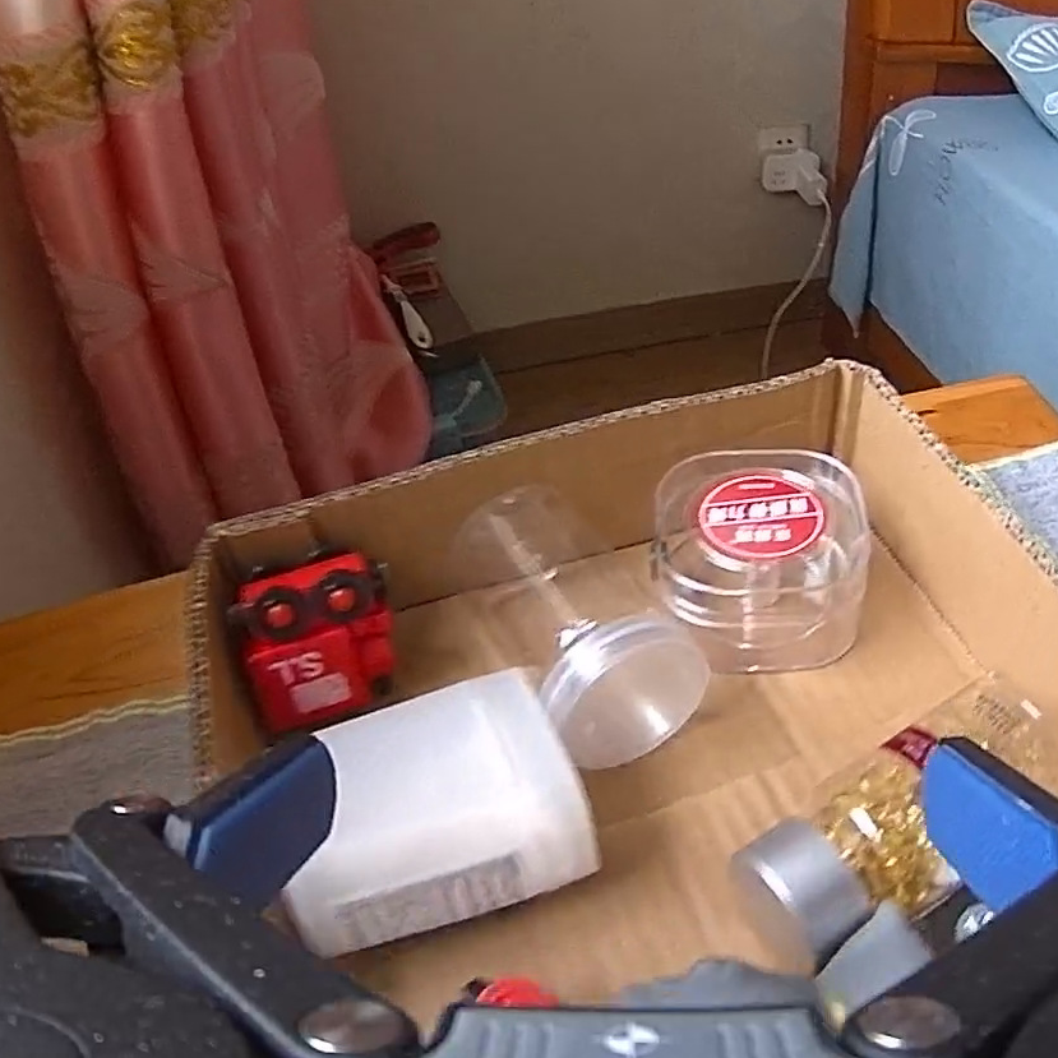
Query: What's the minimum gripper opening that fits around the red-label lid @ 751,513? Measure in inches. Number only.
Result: 1.8
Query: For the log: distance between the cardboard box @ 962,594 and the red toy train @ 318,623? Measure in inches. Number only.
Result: 8.6
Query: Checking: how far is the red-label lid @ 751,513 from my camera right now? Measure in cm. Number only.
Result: 32.6
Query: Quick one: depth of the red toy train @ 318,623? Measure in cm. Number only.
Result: 29.7
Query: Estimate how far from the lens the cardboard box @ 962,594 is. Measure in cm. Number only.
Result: 32.1
